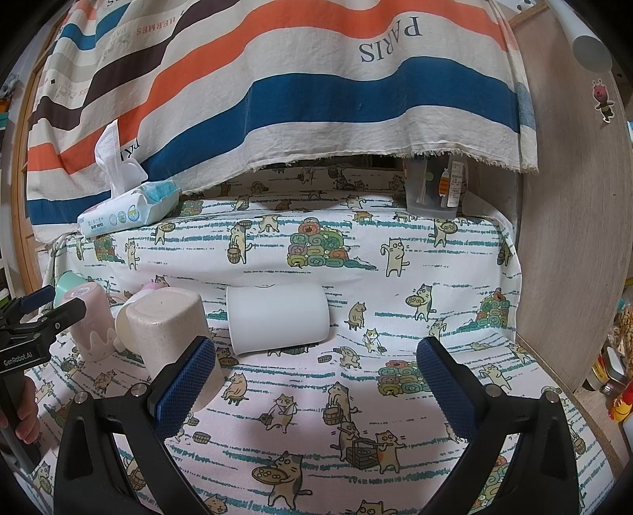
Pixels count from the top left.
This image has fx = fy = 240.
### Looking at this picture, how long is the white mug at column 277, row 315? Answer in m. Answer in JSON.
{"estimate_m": 0.110}

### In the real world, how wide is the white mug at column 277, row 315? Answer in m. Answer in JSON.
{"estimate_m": 0.072}

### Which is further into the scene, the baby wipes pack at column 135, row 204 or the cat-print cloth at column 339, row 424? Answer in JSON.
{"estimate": "baby wipes pack"}

